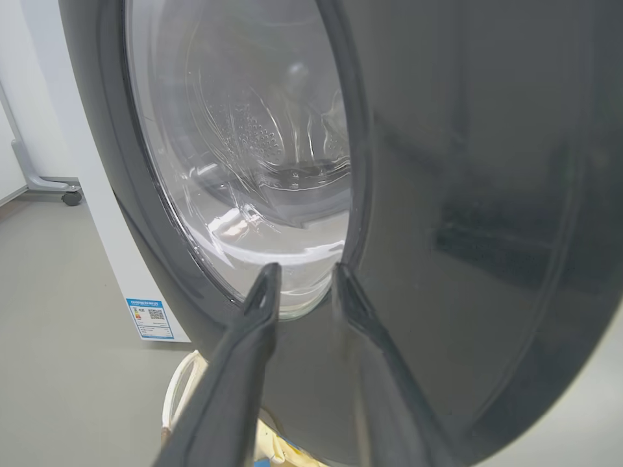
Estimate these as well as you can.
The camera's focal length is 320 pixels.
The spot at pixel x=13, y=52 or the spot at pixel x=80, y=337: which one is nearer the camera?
spot at pixel x=80, y=337
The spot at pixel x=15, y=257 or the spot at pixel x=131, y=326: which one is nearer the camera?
spot at pixel x=131, y=326
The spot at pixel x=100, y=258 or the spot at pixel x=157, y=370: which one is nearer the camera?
spot at pixel x=157, y=370
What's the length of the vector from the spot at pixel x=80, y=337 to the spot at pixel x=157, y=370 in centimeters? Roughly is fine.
20
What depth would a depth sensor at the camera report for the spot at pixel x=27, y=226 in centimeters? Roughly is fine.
96
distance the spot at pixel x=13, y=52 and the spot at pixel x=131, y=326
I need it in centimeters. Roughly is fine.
87
